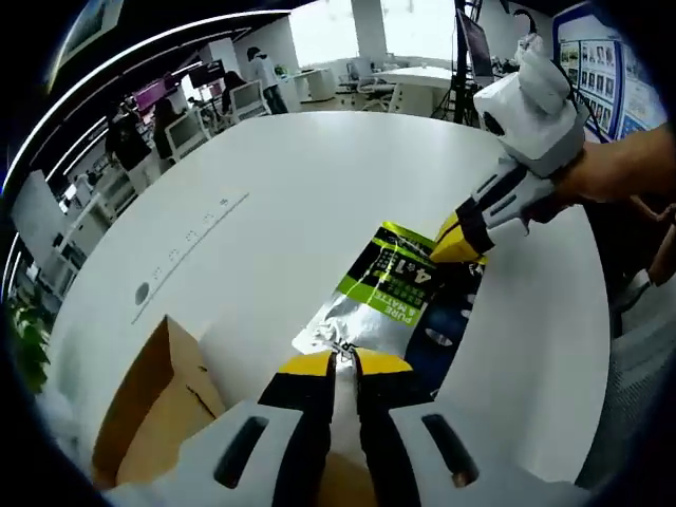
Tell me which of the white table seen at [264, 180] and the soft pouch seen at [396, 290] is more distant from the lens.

white table

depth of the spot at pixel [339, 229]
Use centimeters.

25.5

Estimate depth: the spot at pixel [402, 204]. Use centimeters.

26.8

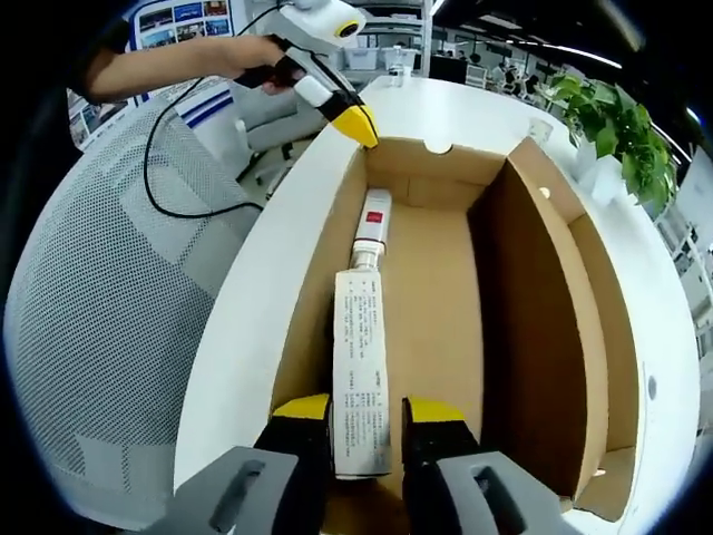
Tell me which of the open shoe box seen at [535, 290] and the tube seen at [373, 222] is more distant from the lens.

tube

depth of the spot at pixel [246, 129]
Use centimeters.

129.3

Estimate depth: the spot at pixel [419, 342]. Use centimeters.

18.1

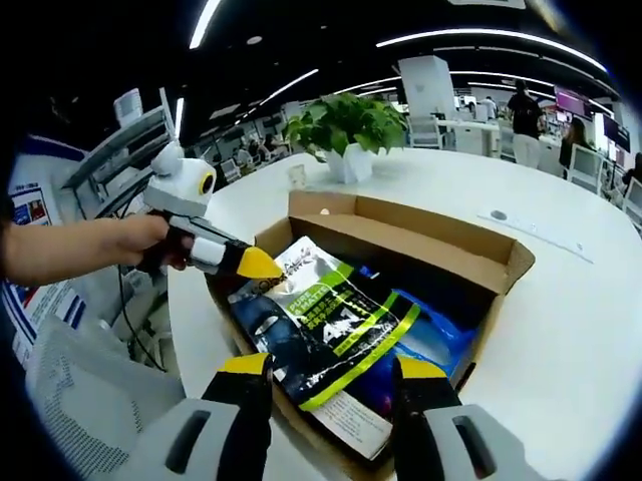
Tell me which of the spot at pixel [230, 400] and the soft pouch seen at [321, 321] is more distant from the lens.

soft pouch seen at [321, 321]

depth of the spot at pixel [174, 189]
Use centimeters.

16.1

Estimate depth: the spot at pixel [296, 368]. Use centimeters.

14.0

